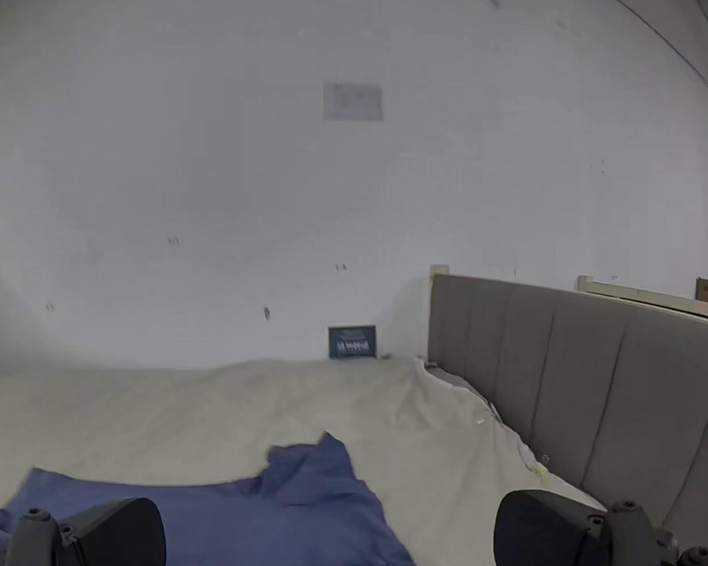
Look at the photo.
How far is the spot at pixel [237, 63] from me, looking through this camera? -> 106.0 cm
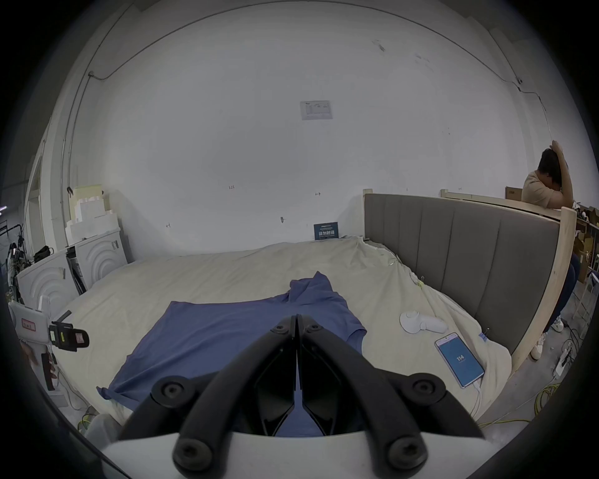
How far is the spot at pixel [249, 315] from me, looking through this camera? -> 51.0 cm
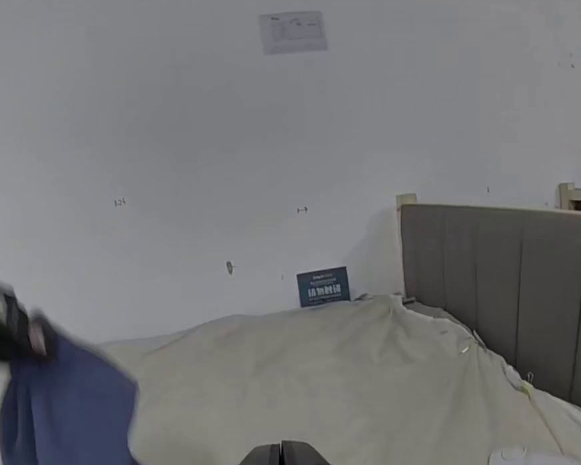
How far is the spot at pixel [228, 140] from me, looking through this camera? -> 124.0 cm
